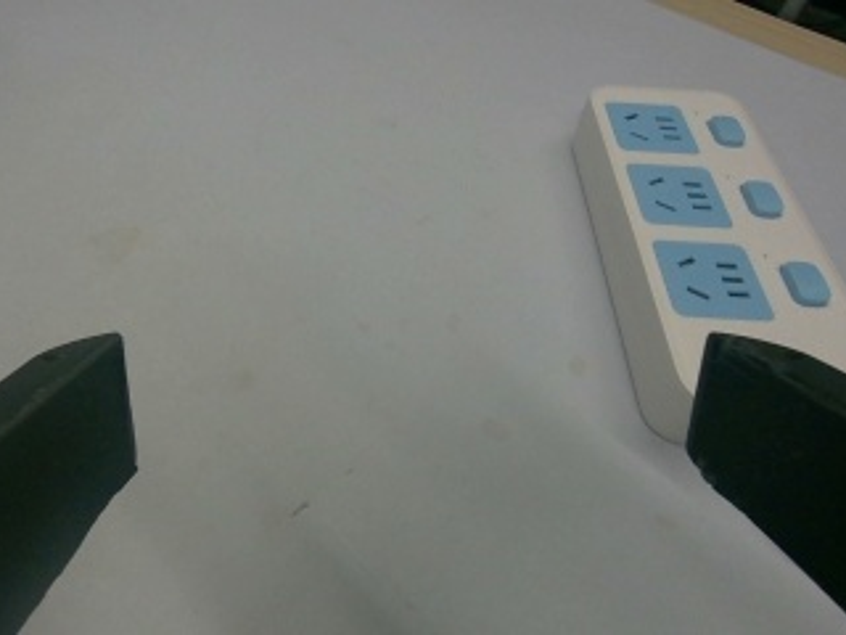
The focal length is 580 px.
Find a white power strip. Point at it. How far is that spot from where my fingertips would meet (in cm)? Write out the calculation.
Where the fingertips would meet: pixel (404, 350), depth ≈ 11.2 cm
White power strip: pixel (715, 260), depth ≈ 20.5 cm
Forward = object depth - fingertip depth = 20.5 - 11.2 = 9.3 cm
Right of the fingertips ≈ 11.9 cm
Down from the fingertips ≈ -2.7 cm
Total distance = √(forward² + right² + down²) = √(9.3² + 11.9² + (-2.7)²) = 15.3 cm
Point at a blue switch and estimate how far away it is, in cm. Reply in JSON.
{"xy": [728, 130], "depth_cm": 24.6}
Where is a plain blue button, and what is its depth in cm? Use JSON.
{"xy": [805, 281], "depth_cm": 19.8}
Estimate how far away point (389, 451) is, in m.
0.189
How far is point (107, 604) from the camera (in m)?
0.159
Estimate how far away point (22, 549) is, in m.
0.066
